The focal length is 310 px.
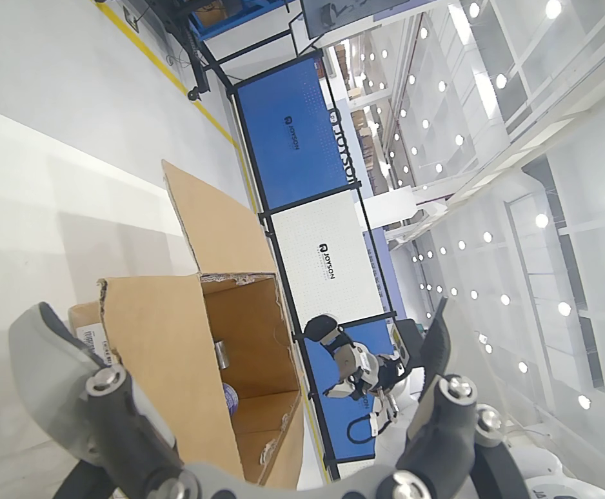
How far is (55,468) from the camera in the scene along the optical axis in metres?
0.22

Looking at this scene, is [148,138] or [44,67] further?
[148,138]

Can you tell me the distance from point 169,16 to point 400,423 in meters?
2.89

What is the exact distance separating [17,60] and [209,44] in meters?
2.34

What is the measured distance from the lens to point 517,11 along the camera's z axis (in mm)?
3811

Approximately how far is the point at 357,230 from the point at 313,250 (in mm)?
502

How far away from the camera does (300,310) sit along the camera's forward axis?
132.08 inches

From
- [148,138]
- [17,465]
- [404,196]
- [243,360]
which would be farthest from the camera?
[404,196]

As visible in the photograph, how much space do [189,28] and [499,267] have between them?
5.84 m

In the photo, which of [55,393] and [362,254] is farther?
[362,254]

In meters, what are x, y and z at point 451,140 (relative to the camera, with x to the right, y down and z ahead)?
(2.678, -1.953, 5.821)

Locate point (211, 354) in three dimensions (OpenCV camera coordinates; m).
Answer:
(-0.082, 0.094, 0.265)

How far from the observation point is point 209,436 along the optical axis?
223 mm

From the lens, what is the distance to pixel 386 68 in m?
6.11

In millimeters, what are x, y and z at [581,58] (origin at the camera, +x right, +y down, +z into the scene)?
(2897, -1991, 3276)

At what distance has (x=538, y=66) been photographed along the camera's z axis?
12.553 feet

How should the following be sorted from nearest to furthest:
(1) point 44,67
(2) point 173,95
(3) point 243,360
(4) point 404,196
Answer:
(3) point 243,360, (1) point 44,67, (2) point 173,95, (4) point 404,196

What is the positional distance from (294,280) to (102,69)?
2.40 metres

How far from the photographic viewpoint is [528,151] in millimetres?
4284

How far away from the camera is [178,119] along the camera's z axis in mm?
2260

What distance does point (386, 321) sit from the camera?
320.3cm

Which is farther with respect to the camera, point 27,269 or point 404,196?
point 404,196

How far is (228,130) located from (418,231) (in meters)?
4.56
